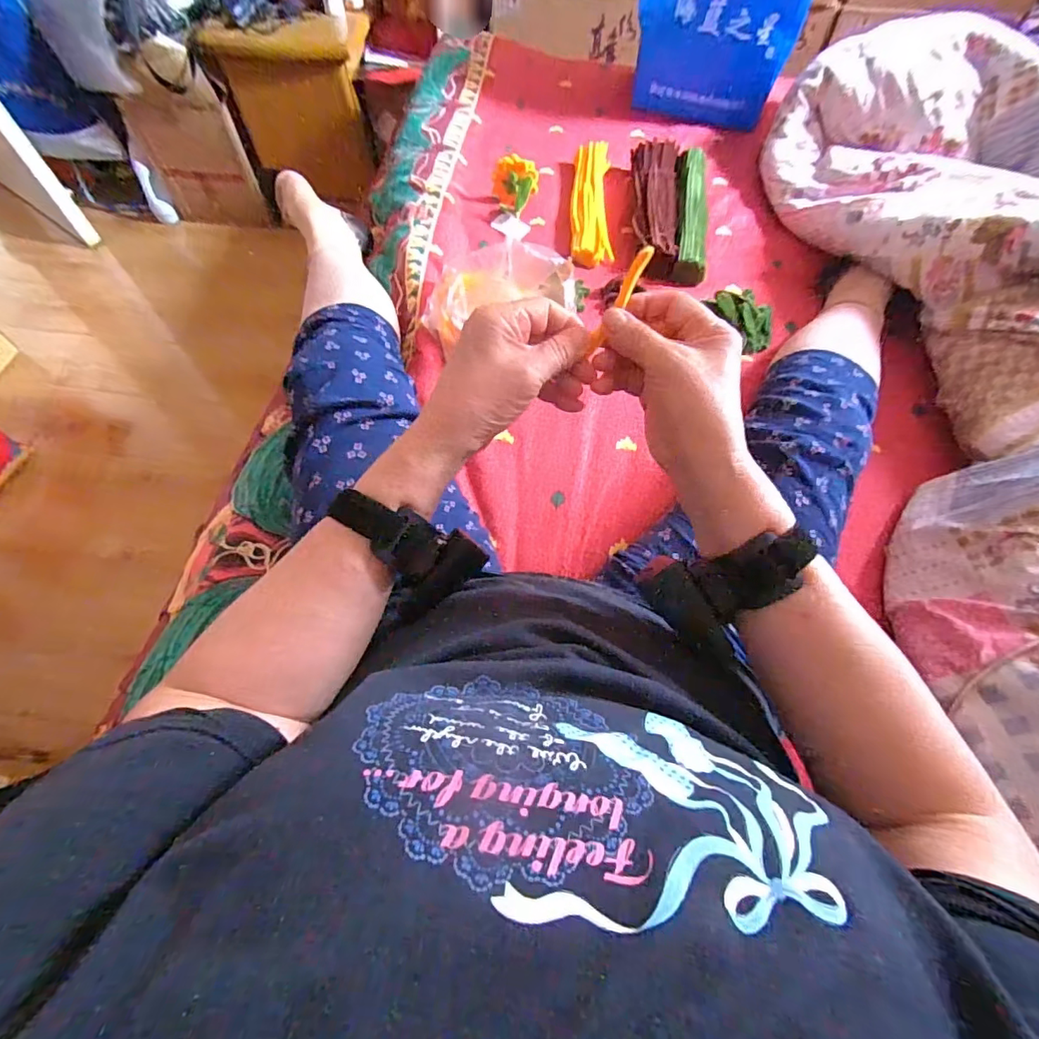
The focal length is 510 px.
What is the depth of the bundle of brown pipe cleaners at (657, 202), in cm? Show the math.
Edges: (654, 140), (654, 280)
Real size ≈ 23.0 cm
Size in pixels = 280 − 140 = 140 px
Depth = focal length × real size / size in pixels = 510 × 23.0 / 140 = 83.8 cm
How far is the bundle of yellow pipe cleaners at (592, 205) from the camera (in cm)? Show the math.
Edges: (587, 143), (593, 268)
Real size ≈ 20.8 cm
Size in pixels = √((593 − 587)² + (268 − 143)²) = 125 px
Depth = focal length × real size / size in pixels = 510 × 20.8 / 125 = 84.9 cm
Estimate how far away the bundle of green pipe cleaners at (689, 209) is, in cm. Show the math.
Edges: (695, 147), (688, 286)
Real size ≈ 22.6 cm
Size in pixels = √((695 − 688)² + (286 − 147)²) = 139 px
Depth = focal length × real size / size in pixels = 510 × 22.6 / 139 = 82.9 cm
